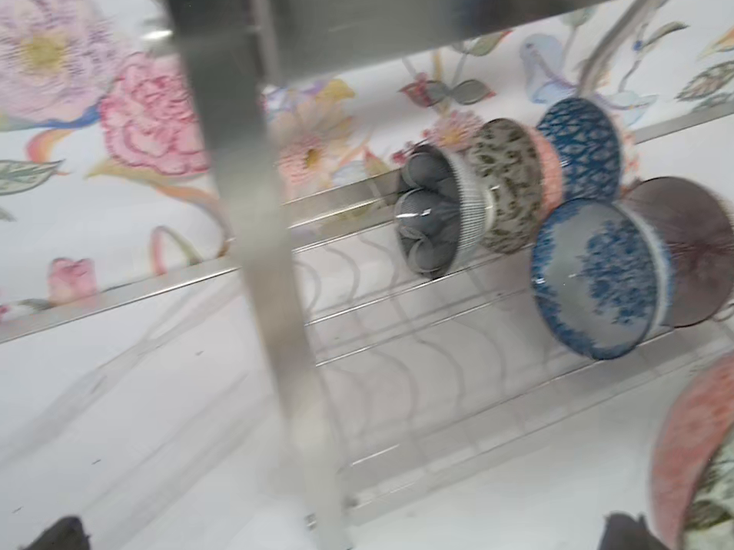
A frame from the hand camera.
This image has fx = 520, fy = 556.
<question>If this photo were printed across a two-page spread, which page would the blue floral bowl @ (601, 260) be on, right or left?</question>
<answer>right</answer>
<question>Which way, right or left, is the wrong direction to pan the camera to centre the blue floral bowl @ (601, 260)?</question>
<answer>left</answer>
